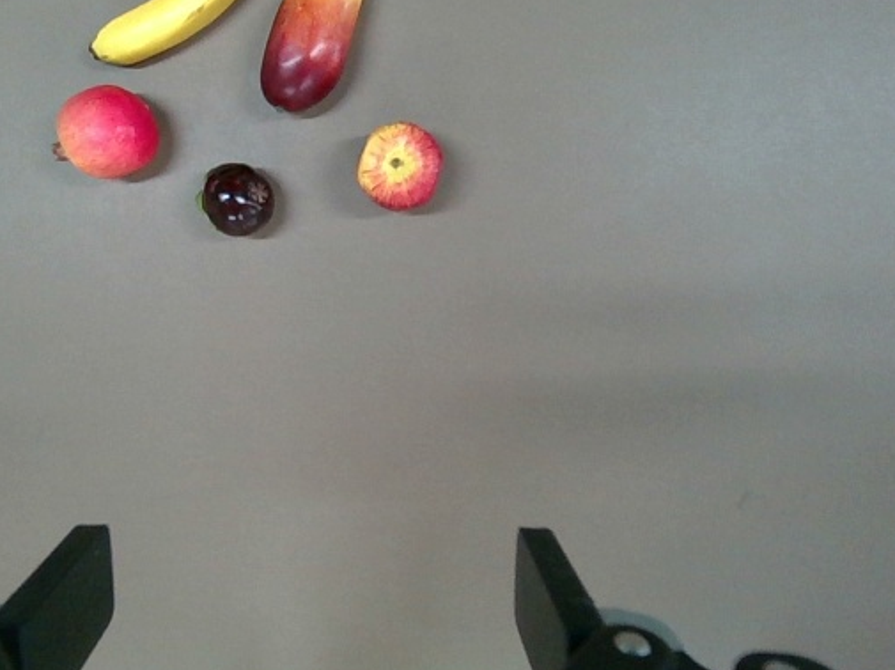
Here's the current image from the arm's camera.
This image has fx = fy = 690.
- So how far away from us is the small red-and-yellow apple at column 399, row 163 in this picture? (Unit: millimetres)
- ~533 mm
- Find the real distance, not the image one, between the yellow banana at column 195, row 2 and the small red-and-yellow apple at column 399, row 163. (Unit: millimetres)
- ~214 mm
- What does the small red-and-yellow apple at column 399, row 163 measure across? (Unit: millimetres)
- ~62 mm
